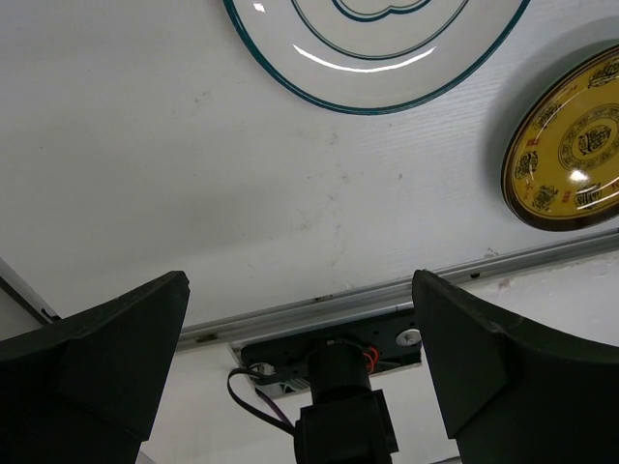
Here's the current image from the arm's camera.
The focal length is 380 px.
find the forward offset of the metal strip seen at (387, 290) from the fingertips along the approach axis Still 4.6 inches.
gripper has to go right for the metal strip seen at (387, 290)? Yes.
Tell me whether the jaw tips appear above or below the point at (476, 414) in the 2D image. The jaw tips appear above the point at (476, 414) in the 2D image.
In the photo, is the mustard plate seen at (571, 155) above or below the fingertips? In the photo, the mustard plate seen at (571, 155) is above the fingertips.
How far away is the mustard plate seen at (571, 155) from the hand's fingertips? About 10.5 inches straight-line.
